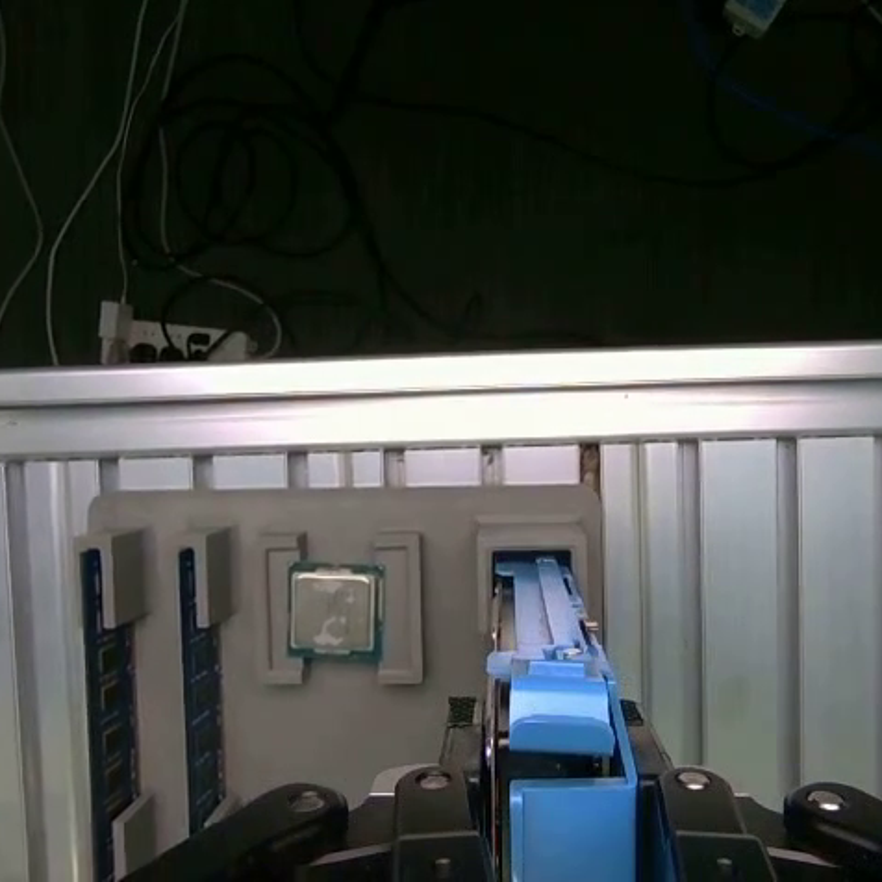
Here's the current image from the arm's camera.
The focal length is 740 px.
Q1. Suppose a straight sweep across the picture passes the processor chip at (334, 610) and then the disk. Does it end on the right or left side?
A1. right

Q2. Suppose each object is pasted where the other one was. Is the disk now to the left or right of the processor chip at (334, 610)?
A2. left

